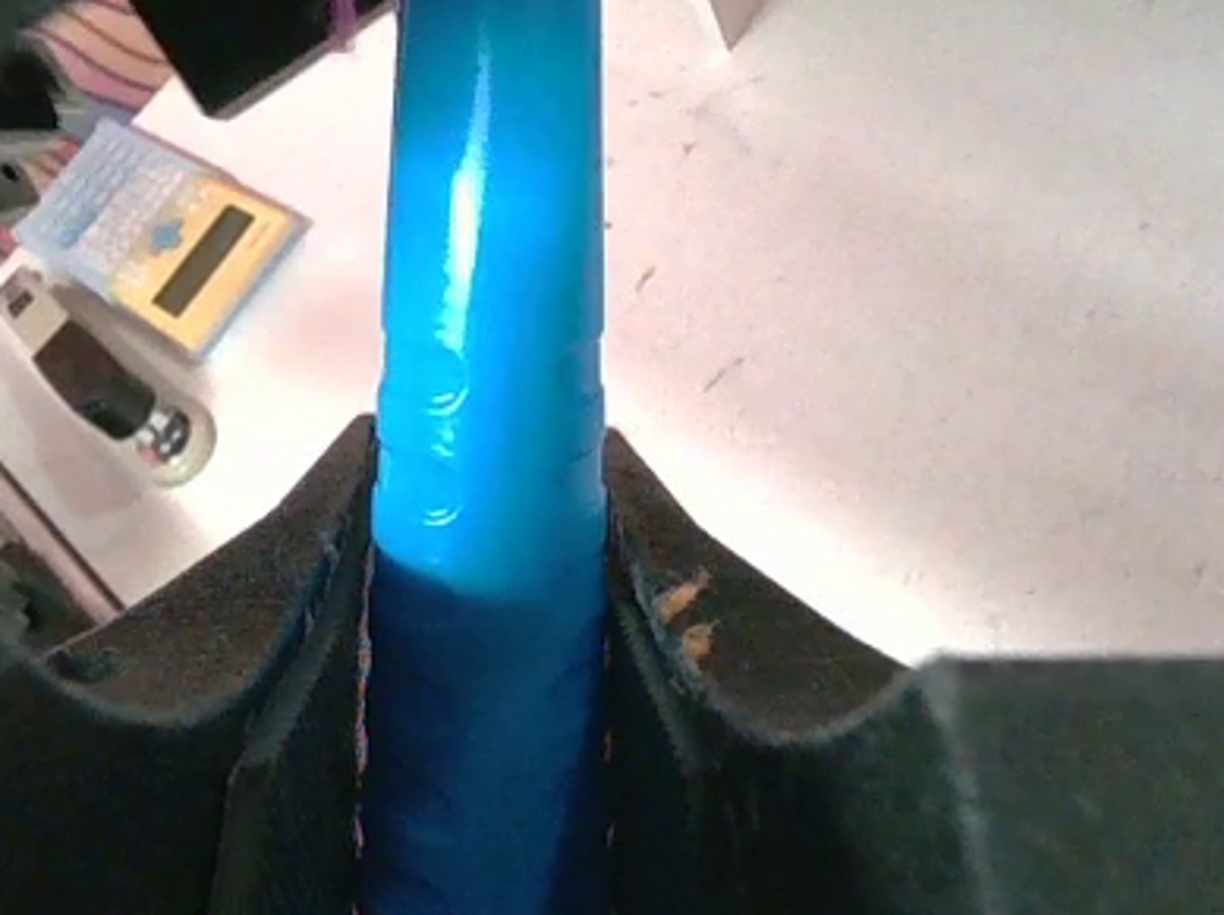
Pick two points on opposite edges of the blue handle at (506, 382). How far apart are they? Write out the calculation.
Real size ≈ 1.9 cm
Opposite edges: (385, 382), (599, 382)
Size in pixels = 599 - 385 = 214 px
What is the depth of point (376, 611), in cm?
10.7
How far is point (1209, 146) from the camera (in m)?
0.432
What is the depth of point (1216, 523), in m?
0.371
